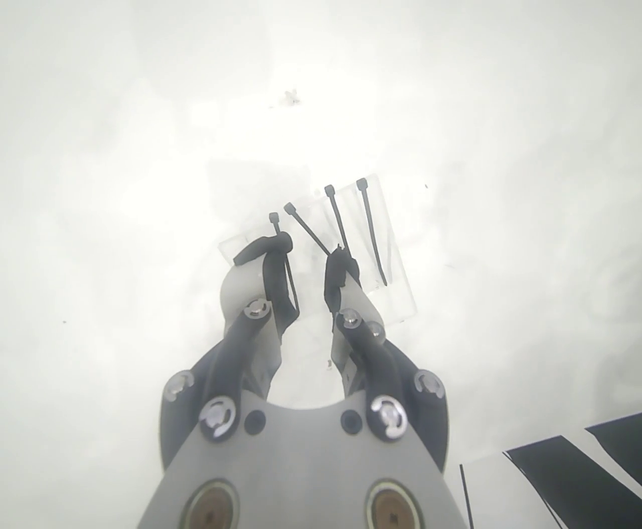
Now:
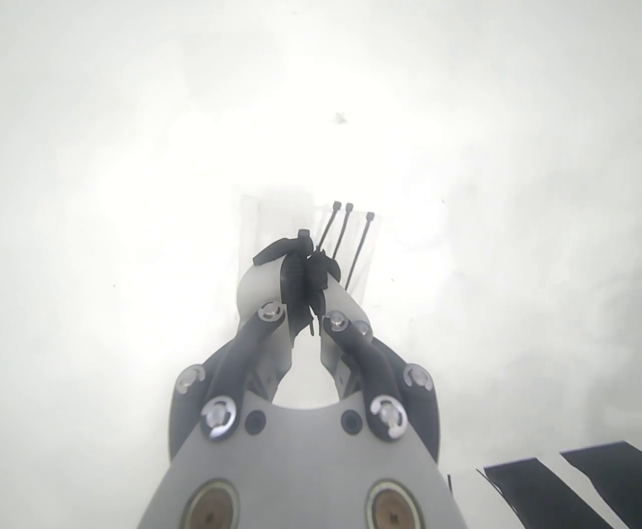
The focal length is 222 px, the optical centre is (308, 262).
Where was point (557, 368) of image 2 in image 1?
[568, 350]
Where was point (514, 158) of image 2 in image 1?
[507, 123]
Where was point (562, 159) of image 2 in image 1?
[563, 118]
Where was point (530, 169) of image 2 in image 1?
[526, 135]
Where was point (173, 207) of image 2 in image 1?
[118, 226]
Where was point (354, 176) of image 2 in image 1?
[321, 166]
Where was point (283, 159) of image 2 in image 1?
[235, 155]
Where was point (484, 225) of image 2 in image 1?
[477, 206]
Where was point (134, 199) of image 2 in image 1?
[72, 222]
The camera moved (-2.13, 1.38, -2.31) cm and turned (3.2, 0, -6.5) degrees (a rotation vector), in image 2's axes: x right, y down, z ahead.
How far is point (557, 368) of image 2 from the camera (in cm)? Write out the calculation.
In image 1: (568, 350)
Lens distortion: small
Without the rotation = (568, 350) rotated by (-3.2, 0, 6.5) degrees = (563, 395)
Parallax in y = 395 - 368 = 27 px
Pixels from centre = 395 - 262 = 133 px
Depth = (focal length · move down - pixels from centre · move ahead) / parallax = (222 · 1.38 - 133 · (-2.31)) / 27 = (306.36 - (-307.23)) / 27 = 613.59 / 27 = 22.7 cm
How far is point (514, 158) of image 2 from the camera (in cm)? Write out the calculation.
In image 1: (507, 123)
Lens distortion: small
Without the rotation = (507, 123) rotated by (-3.2, 0, 6.5) degrees = (514, 162)
Parallax in y = 162 - 158 = 4 px, too small to triangulate
Estimated depth ≈ 18.0 cm
